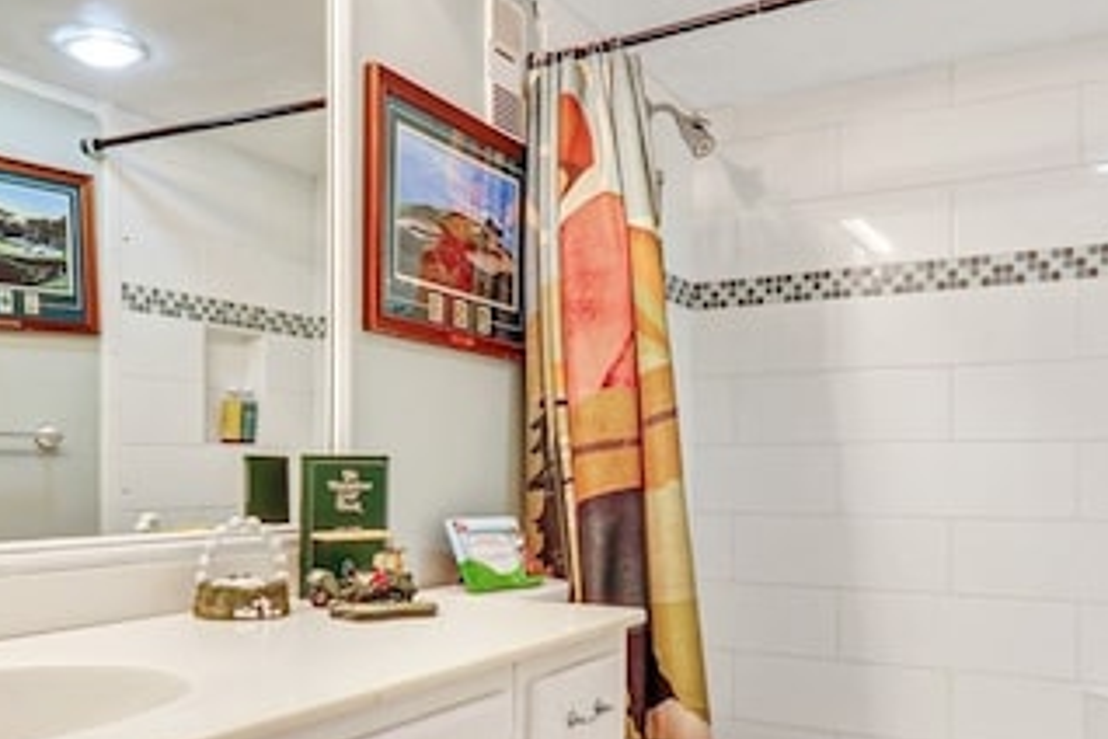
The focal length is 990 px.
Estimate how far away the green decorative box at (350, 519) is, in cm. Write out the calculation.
Edges: (344, 453), (344, 578)
Real size ≈ 21.4 cm
Size in pixels = 578 - 453 = 125 px
Distance from the camera = focal length * real size / size in pixels = 990 * 21.4 / 125 = 169.5 cm
